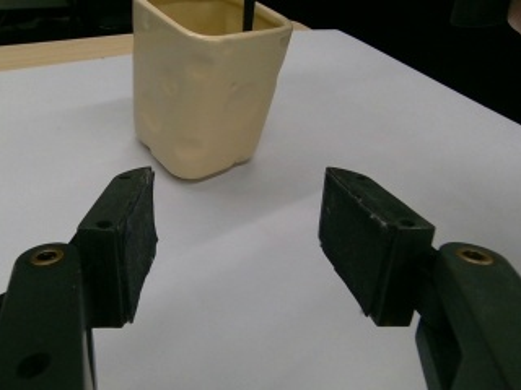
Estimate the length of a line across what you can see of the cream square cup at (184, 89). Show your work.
Real span ≈ 9.7 cm
Edge pixels: (134, 89), (274, 89)
Apparent span = 274 - 134 = 140 px
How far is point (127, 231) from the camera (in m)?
0.081
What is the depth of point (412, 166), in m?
0.325
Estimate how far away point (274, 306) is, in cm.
20.4
